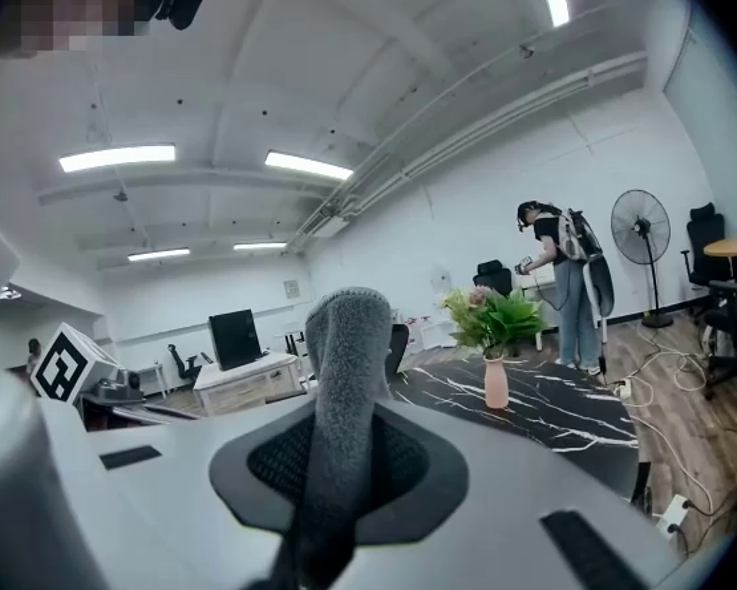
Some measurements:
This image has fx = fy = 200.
closest to lens, the cloth at 345,397 or the point at 472,346: the cloth at 345,397
farther from camera (the point at 238,202 vs the point at 229,298): the point at 229,298
camera depth of the point at 294,221: 14.4 feet
the point at 290,202 camera range: 12.0 feet
the cloth at 345,397 to the point at 472,346 dist: 1.6 feet
distance from camera to the point at 318,201: 13.0 feet
the point at 186,300 distance from viewpoint: 11.8 feet
